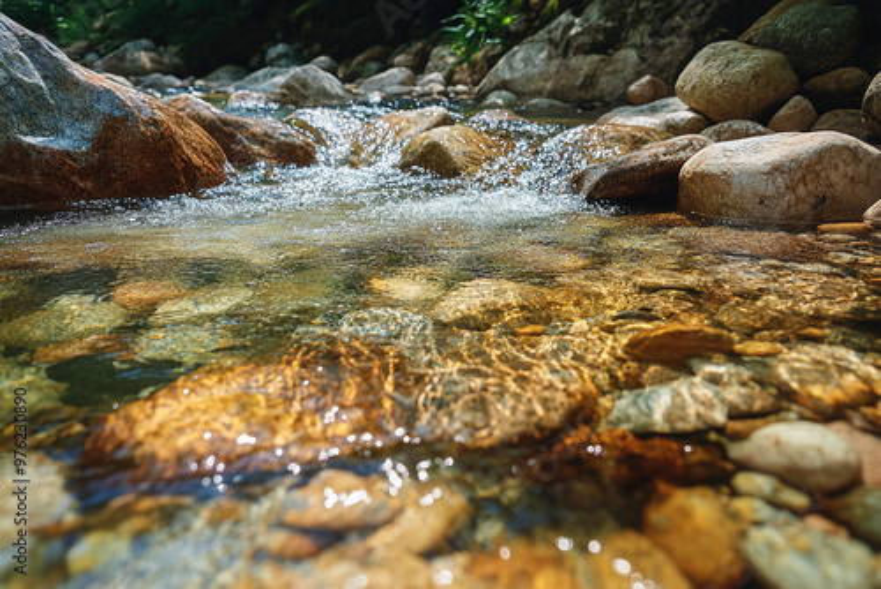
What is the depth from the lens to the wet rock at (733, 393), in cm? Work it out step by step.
Edge pixels: (696, 371), (780, 408)
Actual span across the view ≈ 29.2 cm
Apparent span = √((780 - 696)² + (408 - 371)²) = 92 px
Focal length ≈ 420 px
Distance from the camera = focal length · actual span / apparent span = 420 · 29.2 / 92 = 133.3 cm
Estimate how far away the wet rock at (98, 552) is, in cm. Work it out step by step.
Edge pixels: (66, 566), (130, 538)
Actual span across the view ≈ 15.1 cm
Apparent span = √((130 - 66)² + (566 - 538)²) = 70 px
Distance from the camera = focal length · actual span / apparent span = 420 · 15.1 / 70 = 90.6 cm
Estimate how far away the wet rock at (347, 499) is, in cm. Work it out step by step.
Edge pixels: (285, 498), (401, 505)
Actual span across the view ≈ 28.0 cm
Apparent span = √((401 - 285)² + (505 - 498)²) = 116 px
Distance from the camera = focal length · actual span / apparent span = 420 · 28.0 / 116 = 101.4 cm
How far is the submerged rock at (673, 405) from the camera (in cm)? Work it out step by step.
Edge pixels: (606, 417), (727, 411)
Actual span across the view ≈ 36.9 cm
Apparent span = √((727 - 606)² + (417 - 411)²) = 121 px
Distance from the camera = focal length · actual span / apparent span = 420 · 36.9 / 121 = 128.1 cm
